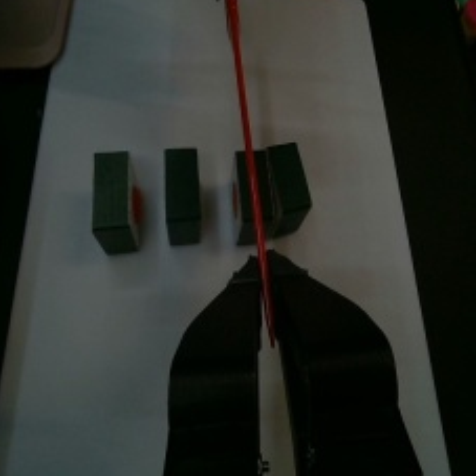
How much jaw opening does the block at (183, 183) require? Answer: 0.018 m
In this image, which is closer: the block at (183, 183) or the white board? Answer: the block
